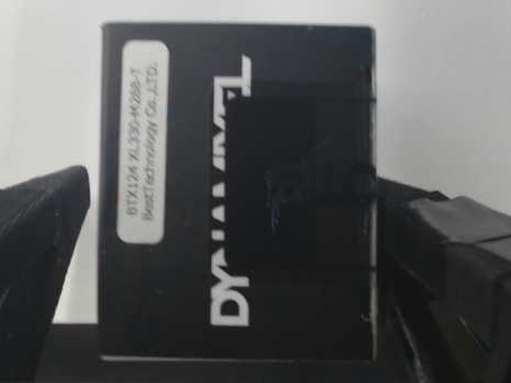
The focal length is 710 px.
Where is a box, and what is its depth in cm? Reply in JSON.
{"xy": [239, 175], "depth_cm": 12.2}
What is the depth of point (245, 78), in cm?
12.2
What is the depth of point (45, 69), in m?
0.180
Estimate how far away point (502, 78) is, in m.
0.181
